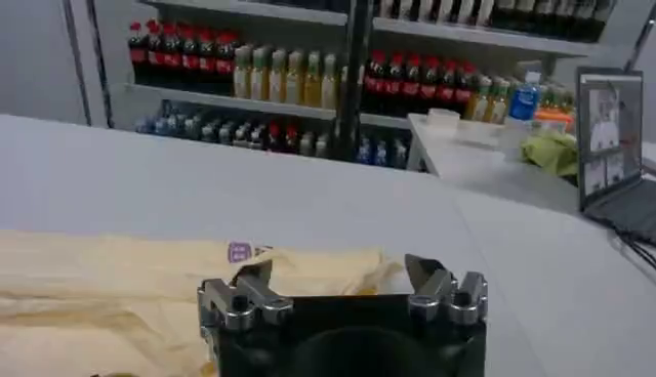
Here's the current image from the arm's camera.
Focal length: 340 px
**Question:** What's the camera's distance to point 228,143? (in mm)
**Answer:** 1473 millimetres

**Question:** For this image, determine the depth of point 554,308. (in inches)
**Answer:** 14.6 inches

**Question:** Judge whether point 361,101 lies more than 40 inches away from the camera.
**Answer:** Yep

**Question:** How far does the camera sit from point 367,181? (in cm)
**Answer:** 61.7 centimetres

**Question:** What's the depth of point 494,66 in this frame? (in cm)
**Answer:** 155.2 centimetres

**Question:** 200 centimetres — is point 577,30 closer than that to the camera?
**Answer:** Yep

